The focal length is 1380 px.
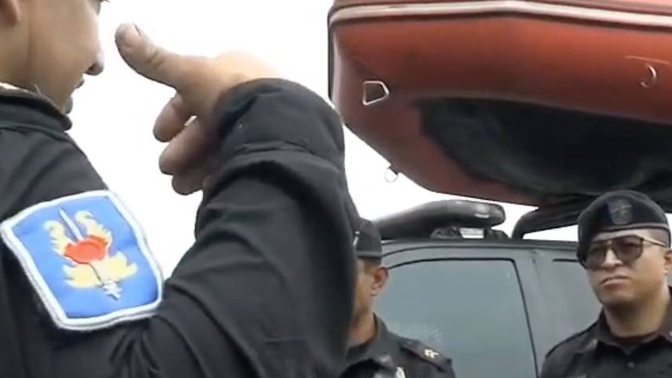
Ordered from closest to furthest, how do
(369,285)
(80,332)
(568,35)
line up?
(80,332) < (369,285) < (568,35)

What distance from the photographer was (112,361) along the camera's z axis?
3.37 ft

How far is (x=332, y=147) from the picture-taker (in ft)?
3.94

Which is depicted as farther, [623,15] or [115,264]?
[623,15]

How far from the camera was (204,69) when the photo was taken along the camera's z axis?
127cm

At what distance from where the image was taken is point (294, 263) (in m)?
1.11

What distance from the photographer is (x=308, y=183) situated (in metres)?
1.14

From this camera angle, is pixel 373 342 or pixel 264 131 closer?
pixel 264 131

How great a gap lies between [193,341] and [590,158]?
13.0ft

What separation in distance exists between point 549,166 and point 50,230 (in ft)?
13.0

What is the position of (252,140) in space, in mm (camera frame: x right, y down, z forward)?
(-71, -41, 1181)

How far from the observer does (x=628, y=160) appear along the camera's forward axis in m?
4.86

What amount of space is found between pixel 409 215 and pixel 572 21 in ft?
2.78

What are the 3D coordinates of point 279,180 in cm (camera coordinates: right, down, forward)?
(-5, -1, 115)

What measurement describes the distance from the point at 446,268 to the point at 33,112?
311 cm

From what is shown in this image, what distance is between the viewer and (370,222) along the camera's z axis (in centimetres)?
409

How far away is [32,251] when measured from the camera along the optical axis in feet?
3.39

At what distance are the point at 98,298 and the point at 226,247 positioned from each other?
12 cm

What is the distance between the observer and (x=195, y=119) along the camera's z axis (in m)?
1.28

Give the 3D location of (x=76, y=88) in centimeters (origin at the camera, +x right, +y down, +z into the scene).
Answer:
(-25, -10, 133)

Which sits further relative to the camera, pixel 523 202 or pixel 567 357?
pixel 523 202

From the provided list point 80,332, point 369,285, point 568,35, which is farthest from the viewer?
point 568,35

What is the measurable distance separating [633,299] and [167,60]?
8.77 ft
